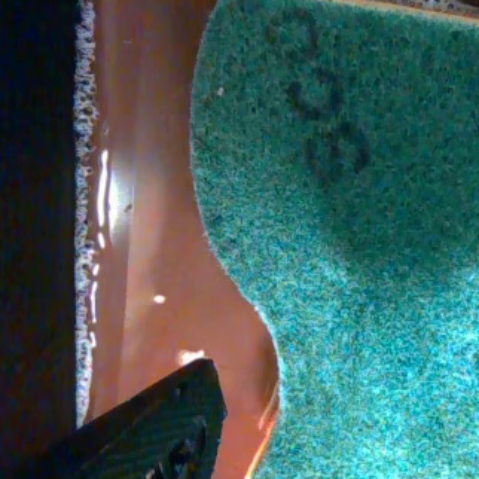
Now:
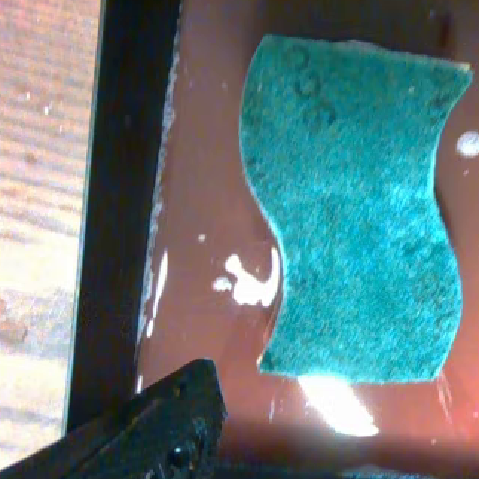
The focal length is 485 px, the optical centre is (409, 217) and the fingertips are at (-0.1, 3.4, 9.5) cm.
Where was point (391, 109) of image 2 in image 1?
out of view
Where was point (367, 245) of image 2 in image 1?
[416, 363]
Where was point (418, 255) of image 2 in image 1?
out of view
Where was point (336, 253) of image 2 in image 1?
[364, 375]
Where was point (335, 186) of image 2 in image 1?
[364, 276]
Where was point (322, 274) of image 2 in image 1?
[339, 398]
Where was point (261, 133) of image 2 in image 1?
[229, 174]
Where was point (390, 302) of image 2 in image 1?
[446, 437]
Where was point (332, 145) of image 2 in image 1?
[361, 206]
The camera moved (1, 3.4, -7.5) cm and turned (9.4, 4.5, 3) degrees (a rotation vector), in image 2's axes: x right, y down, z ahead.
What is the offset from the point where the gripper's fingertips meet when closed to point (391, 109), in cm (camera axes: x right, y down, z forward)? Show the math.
In image 1: out of view, so can't triangulate
Depth ≈ 15.2 cm
Right of the camera = (x − centre x) × depth / focal length = (391 − 409) × 15.2 / 485 = -0.6 cm
Down from the camera = (y − centre y) × depth / focal length = (109 − 217) × 15.2 / 485 = -3.4 cm
Offset = (right, down, depth) − fingertips = (-0.6, -3.4, 15.2) − (-0.1, 3.4, 9.5) = (-0.5, -6.8, 5.7) cm
If I closed now, would that point be between the fingertips? no
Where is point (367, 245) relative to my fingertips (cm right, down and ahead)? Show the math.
In image 1: (416, 363)
Lens distortion: small
Without the rotation = (416, 363) rotated by (-9.4, -4.5, -3) degrees = (387, 456)
Shift in y = 456 − 245 = 211 px
Pixels from centre = 456 − 217 = 239 px
Depth = (focal length × move down − pixels from centre × move ahead) / shift = (485 × 3.4 − 239 × (-7.5)) / 211 = (1649 − (-1792.5)) / 211 = 3441.5 / 211 = 16.3 cm
Right of the camera = (x − centre x) × depth / focal length = (367 − 409) × 16.3 / 485 = -1.4 cm
Down from the camera = (y − centre y) × depth / focal length = (245 − 217) × 16.3 / 485 = 0.9 cm
Offset = (right, down, depth) − fingertips = (-1.4, 0.9, 16.3) − (-0.1, 3.4, 9.5) = (-1.3, -2.5, 6.8) cm
If I closed now, would that point be between the fingertips? no
